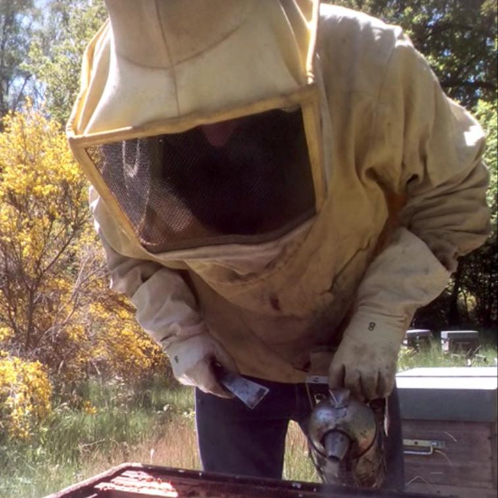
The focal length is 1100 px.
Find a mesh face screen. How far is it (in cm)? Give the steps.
Pixel: (212, 182)
Edges: (112, 192), (311, 174)
Apparent size = sqrt((311 - 112)**2 + (192 - 174)**2) = 200 px
Physical size ~ 33.1 cm
Depth = focal length * physical size / apparent size = 1100 * 33.1 / 200 = 182.1 cm
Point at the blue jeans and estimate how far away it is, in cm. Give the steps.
Pixel: (268, 431)
Edges: (197, 427), (400, 441)
Apparent size = sqrt((400 - 197)**2 + (441 - 427)**2) = 203 px
Physical size ~ 40.4 cm
Depth = focal length * physical size / apparent size = 1100 * 40.4 / 203 = 218.9 cm
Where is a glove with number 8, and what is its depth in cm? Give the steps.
Pixel: (385, 316)
Edges: (351, 391), (420, 239)
Apparent size = sqrt((420 - 351)**2 + (391 - 239)**2) = 167 px
Physical size ~ 28.2 cm
Depth = focal length * physical size / apparent size = 1100 * 28.2 / 167 = 185.7 cm
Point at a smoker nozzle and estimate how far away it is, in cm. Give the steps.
Pixel: (336, 445)
Edges: (332, 430), (340, 460)
Apparent size = sqrt((340 - 332)**2 + (460 - 430)**2) = 31 px
Physical size ~ 4.8 cm
Depth = focal length * physical size / apparent size = 1100 * 4.8 / 31 = 170.3 cm
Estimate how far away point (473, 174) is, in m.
1.95
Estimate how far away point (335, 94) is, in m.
1.87
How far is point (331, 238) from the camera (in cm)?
196.4
